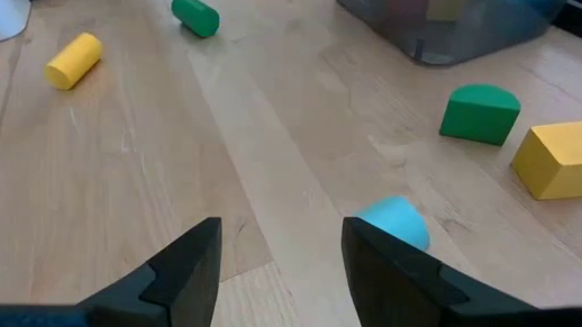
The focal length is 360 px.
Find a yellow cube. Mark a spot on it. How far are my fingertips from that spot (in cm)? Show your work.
Where the fingertips would meet: at (282, 230), depth: about 10.9 cm
Yellow cube: at (561, 157), depth: about 18.5 cm
Ahead = object depth - fingertip depth = 18.5 - 10.9 = 7.6 cm
Right of the fingertips: about 15.1 cm
Down from the fingertips: about -2.4 cm
Straight-line distance = sqrt(ahead^2 + right^2 + down^2) = sqrt(7.6^2 + 15.1^2 + (-2.4)^2) = 17.1 cm
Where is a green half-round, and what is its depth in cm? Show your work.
Position in the image: (480, 115)
Opposite edges: (476, 140), (486, 84)
Size in pixels = sqrt((486 - 476)^2 + (140 - 84)^2) = 57 px
True size: about 3.6 cm
Depth = focal length * true size / size in pixels = 360 * 3.6 / 57 = 22.7 cm
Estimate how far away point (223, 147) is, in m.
0.273
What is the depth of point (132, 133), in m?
0.302
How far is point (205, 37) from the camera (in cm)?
39.2
